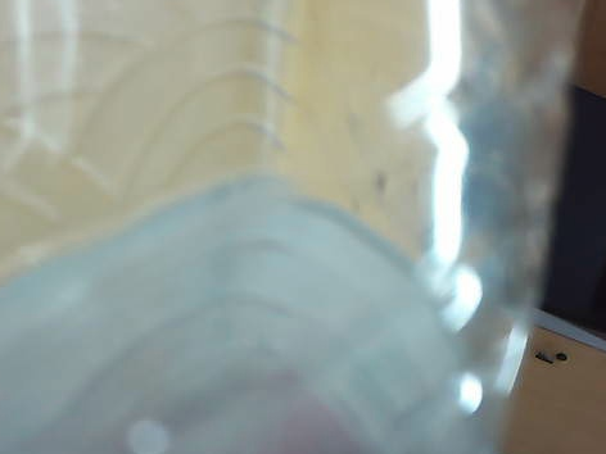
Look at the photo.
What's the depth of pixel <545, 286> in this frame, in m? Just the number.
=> 1.071
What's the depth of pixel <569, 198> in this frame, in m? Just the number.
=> 1.096
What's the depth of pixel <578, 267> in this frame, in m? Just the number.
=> 1.071
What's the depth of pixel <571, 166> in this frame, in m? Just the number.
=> 1.106
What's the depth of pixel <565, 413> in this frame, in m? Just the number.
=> 1.515
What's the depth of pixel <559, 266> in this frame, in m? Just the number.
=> 1.076
